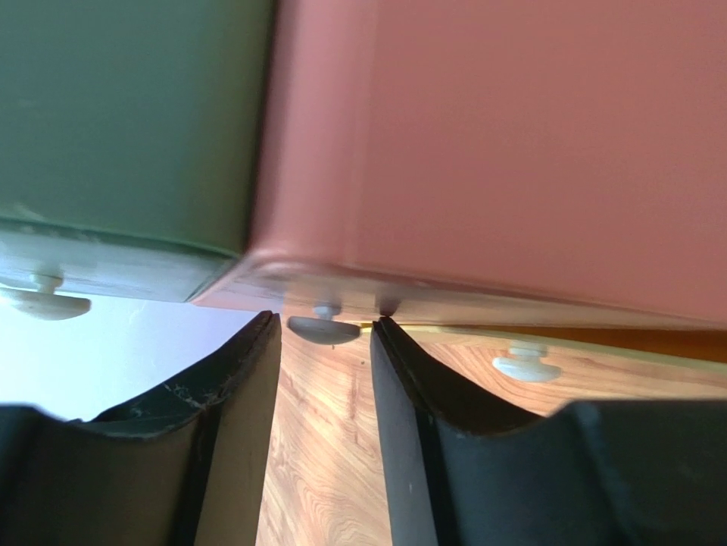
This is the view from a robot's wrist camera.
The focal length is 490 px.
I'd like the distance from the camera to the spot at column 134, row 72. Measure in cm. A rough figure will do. 4
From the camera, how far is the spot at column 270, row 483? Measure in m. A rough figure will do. 0.63
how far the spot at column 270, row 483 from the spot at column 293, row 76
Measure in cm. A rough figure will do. 66
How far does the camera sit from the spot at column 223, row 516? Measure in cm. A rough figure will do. 8
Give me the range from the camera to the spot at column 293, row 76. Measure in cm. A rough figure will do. 5
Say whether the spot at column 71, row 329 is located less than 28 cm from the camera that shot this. no
